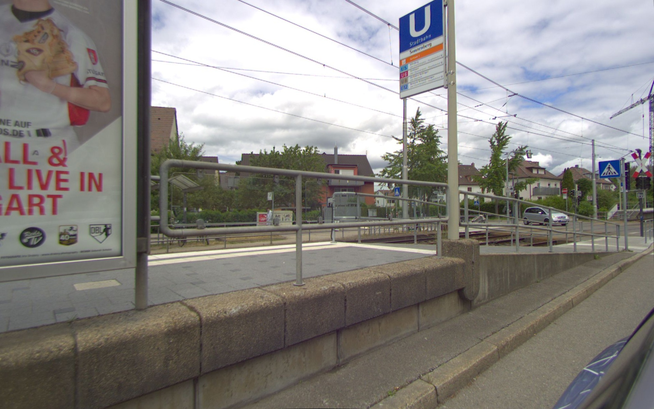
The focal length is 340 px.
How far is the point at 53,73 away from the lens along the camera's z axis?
169cm

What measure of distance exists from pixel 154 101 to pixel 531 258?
20.0 ft

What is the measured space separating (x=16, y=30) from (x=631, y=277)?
392 inches

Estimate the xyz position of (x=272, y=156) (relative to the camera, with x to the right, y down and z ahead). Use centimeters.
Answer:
(-498, -425, 3367)

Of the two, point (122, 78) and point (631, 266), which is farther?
point (631, 266)

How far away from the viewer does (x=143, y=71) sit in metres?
1.96

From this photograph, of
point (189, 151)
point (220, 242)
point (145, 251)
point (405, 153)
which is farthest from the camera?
point (189, 151)

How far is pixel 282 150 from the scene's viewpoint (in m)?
35.5

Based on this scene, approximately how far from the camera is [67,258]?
33.2 ft

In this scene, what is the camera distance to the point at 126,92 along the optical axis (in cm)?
192

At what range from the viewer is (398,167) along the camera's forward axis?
117ft

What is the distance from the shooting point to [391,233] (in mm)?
18581

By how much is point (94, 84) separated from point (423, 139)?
42.8m

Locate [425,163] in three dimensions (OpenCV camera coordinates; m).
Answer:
(11.44, -4.01, 37.42)

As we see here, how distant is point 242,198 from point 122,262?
2420 cm

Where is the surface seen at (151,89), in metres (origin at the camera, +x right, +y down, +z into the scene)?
(-1.05, -0.65, 2.07)

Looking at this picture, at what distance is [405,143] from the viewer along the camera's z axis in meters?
21.1

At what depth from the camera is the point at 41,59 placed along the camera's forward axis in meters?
1.66

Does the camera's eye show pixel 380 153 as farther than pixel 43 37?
Yes

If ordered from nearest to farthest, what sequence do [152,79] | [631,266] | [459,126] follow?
[152,79], [459,126], [631,266]

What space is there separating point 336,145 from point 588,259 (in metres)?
43.0

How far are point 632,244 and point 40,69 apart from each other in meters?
17.7

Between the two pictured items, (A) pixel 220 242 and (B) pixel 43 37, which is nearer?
(B) pixel 43 37
